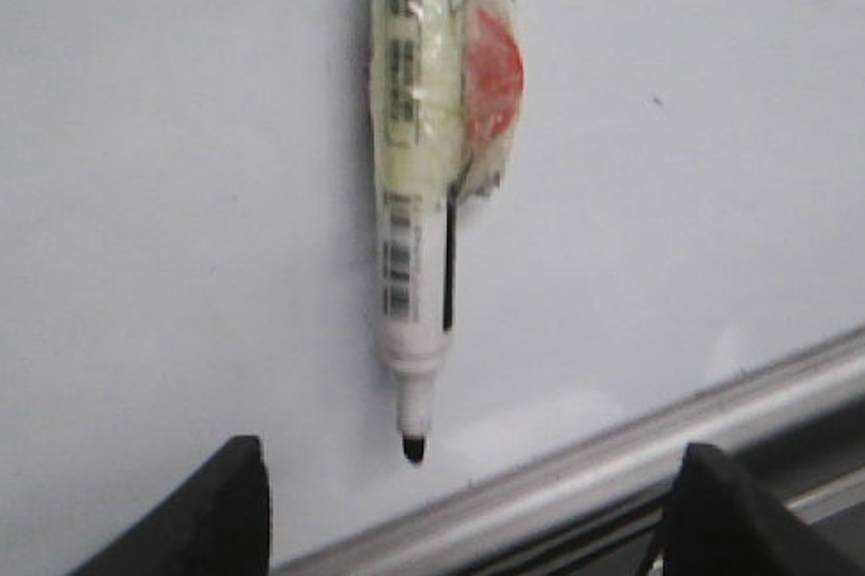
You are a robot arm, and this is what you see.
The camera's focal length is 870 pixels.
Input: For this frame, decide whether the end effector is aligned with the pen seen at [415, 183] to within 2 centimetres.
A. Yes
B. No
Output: B
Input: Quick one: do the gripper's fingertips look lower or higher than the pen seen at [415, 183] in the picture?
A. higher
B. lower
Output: B
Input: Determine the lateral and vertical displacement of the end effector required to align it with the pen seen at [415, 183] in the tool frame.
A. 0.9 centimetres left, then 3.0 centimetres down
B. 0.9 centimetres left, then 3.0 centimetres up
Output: B
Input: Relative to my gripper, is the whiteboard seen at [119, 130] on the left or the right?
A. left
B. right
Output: A
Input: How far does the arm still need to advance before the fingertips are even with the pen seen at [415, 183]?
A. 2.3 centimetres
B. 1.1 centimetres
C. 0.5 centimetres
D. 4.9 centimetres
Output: D
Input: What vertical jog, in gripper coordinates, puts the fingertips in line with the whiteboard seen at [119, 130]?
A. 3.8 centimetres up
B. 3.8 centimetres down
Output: A
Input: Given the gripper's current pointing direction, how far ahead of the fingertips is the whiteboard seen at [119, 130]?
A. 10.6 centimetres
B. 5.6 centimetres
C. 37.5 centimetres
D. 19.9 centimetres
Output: B
